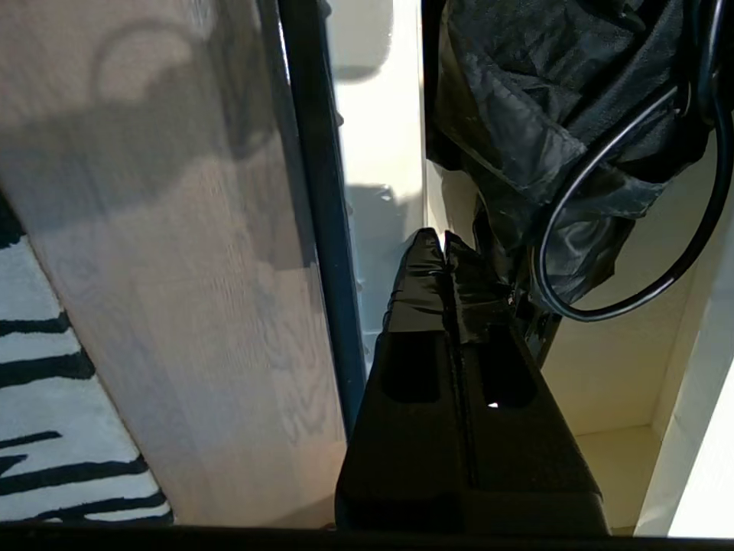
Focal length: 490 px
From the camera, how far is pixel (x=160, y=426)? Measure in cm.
Roughly 68.4 centimetres.
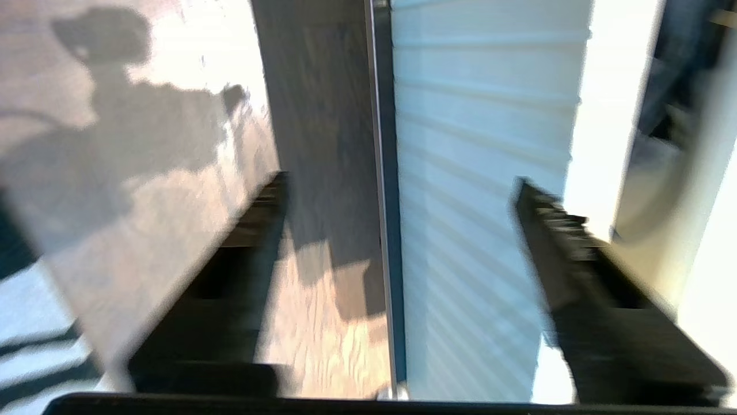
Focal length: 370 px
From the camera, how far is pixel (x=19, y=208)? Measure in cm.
Roughly 45.7 centimetres.
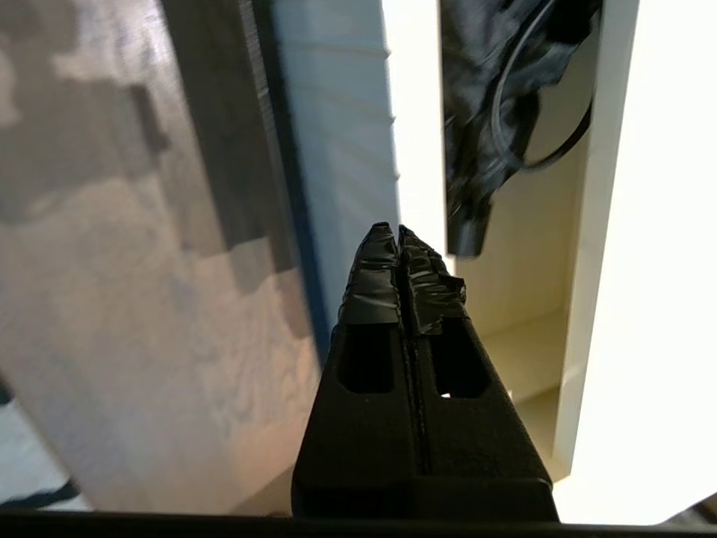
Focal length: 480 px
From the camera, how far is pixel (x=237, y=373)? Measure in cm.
Roughly 68.6 centimetres.
